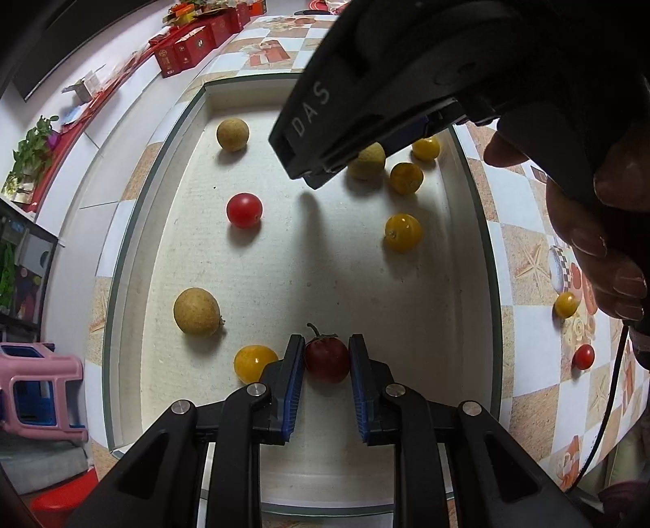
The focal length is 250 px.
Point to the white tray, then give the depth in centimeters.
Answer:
(134, 227), 11.7 centimeters

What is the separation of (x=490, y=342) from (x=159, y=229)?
0.705 feet

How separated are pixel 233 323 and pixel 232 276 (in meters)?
0.027

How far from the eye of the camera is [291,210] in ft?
0.496

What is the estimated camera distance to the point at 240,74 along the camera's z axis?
0.683 ft

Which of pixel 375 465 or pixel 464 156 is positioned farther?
pixel 464 156

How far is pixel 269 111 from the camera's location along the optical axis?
18.1 cm

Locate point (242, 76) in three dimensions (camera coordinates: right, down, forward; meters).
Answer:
(-0.073, -0.174, 0.156)

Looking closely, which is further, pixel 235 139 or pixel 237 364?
pixel 235 139

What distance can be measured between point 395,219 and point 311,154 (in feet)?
0.254

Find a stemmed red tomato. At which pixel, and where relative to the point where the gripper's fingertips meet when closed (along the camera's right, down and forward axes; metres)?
(327, 361), offset (0.000, 0.003, -0.022)

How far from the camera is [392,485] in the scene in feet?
0.349

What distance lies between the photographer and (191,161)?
0.165 m

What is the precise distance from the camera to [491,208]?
165 mm

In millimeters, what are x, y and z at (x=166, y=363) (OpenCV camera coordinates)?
(-97, 52, 122)

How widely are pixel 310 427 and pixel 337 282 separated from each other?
8.2 centimetres

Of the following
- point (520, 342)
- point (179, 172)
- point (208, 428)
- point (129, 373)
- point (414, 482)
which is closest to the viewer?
point (414, 482)

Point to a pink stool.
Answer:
[36,385]

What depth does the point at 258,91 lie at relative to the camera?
17.1 centimetres

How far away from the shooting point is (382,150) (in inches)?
5.69
